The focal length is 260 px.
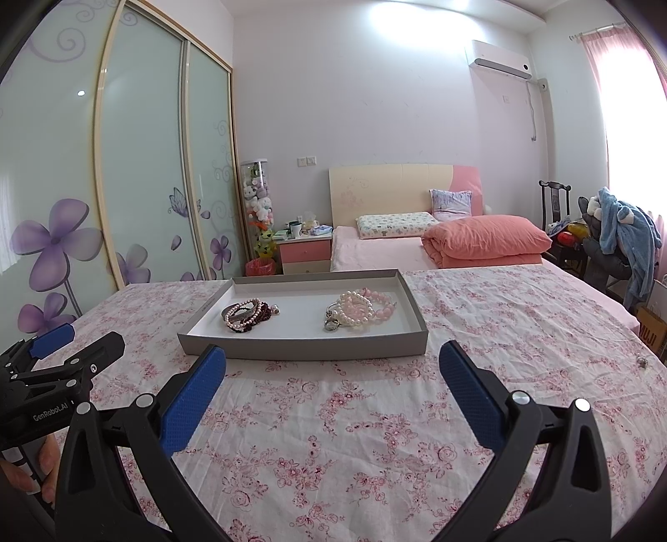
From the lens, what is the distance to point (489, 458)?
138 millimetres

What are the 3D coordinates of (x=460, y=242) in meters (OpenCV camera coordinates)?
(0.626, -0.140, 1.157)

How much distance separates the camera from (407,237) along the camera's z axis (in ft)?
6.150

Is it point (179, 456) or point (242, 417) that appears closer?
point (179, 456)

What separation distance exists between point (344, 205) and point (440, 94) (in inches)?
60.03

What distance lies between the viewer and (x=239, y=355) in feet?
0.977

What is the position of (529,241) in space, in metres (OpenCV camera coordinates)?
(1.049, -0.156, 1.076)

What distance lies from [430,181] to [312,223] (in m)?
1.162

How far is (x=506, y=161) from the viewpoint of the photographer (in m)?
2.096

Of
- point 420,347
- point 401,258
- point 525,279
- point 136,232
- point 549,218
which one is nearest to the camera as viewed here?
point 420,347

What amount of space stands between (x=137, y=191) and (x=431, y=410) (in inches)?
57.89

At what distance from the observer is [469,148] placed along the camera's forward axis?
2.094m

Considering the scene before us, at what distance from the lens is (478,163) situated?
2.136 meters

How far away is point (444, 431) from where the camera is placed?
0.179 meters

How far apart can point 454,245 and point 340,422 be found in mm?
1147

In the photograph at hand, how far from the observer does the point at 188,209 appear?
4.924ft

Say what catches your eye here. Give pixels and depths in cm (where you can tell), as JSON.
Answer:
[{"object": "ring", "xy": [332, 324]}, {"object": "shallow grey tray", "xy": [291, 348], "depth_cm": 28.5}, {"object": "silver cuff", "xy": [247, 314], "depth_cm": 38.1}]

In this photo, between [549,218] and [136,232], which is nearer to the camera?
[136,232]
